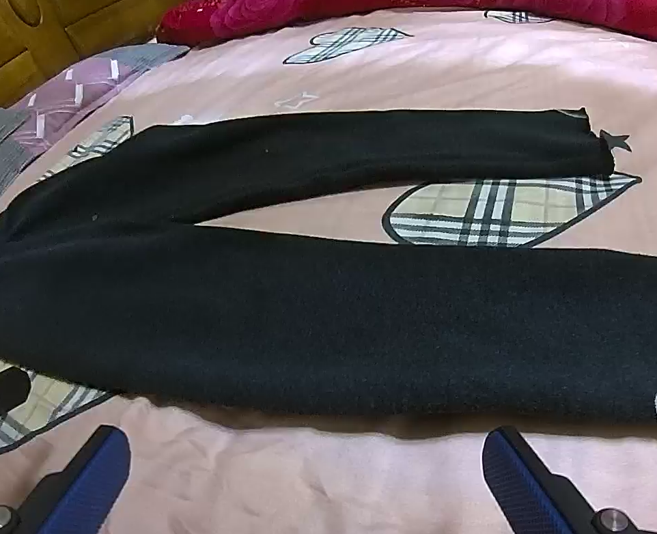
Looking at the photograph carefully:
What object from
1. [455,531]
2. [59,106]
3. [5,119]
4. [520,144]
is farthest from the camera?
[59,106]

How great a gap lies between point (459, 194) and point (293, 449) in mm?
203

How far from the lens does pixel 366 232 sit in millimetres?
271

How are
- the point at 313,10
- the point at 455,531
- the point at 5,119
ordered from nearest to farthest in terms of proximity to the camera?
the point at 455,531 → the point at 5,119 → the point at 313,10

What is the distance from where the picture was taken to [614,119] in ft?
1.063

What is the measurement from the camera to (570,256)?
20.3 cm

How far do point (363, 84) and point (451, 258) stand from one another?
0.319 metres

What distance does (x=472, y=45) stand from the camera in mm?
505

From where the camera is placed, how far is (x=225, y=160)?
375mm

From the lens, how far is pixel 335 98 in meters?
0.445

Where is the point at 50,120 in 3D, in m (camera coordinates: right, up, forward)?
(-0.533, 0.302, 0.656)

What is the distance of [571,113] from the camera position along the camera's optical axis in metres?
0.314

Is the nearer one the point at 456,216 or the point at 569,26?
the point at 456,216

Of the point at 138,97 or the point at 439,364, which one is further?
the point at 138,97

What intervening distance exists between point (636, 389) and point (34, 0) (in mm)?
1430

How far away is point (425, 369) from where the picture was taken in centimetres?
17.8

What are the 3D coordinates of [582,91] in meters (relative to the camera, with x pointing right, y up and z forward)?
(0.280, 0.200, 0.374)

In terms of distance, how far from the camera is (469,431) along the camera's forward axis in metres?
0.159

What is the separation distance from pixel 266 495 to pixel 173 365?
9.0cm

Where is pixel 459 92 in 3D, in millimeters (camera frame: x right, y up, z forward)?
(139, 185, 402)

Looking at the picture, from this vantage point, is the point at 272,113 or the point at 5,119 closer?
the point at 272,113

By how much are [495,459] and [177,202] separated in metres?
0.320

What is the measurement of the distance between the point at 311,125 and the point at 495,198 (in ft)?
0.633
